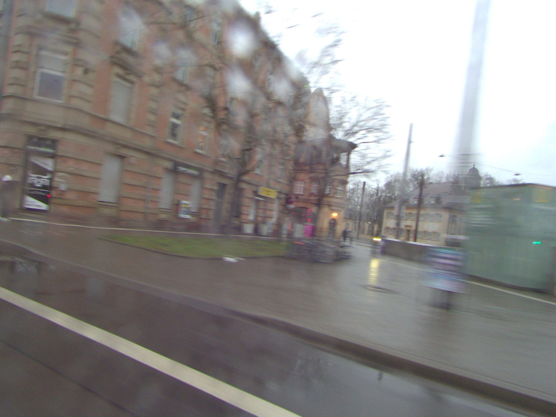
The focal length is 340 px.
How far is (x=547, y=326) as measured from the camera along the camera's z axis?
23.3 feet

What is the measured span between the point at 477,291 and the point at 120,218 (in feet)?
52.6

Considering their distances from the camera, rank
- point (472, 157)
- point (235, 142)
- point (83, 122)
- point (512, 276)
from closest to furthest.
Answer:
point (472, 157) < point (512, 276) < point (83, 122) < point (235, 142)

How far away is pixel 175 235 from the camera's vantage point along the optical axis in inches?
680

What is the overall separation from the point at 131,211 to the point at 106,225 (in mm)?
1465

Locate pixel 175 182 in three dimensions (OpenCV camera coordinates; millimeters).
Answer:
(-6415, -1536, 21160)

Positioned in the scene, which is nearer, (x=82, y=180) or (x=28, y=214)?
(x=28, y=214)

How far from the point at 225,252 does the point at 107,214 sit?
7927mm

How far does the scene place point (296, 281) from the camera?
27.8ft

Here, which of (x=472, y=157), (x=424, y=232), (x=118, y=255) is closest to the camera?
(x=472, y=157)

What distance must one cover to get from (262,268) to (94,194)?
10355 mm

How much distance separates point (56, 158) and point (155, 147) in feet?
18.0

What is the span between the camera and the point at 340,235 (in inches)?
1786

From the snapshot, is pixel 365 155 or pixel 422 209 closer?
pixel 365 155

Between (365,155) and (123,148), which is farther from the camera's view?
(365,155)

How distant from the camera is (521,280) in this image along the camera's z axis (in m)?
13.8

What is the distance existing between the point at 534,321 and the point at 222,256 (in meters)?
8.37

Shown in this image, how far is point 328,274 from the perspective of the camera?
10809 mm

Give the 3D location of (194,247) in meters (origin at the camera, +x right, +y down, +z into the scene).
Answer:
(-2.97, 1.36, 12.08)

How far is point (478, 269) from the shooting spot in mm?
16044

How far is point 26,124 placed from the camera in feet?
47.0

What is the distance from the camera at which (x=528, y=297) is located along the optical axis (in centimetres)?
1165

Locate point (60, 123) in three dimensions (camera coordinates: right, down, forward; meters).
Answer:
(-9.46, -3.54, 14.70)
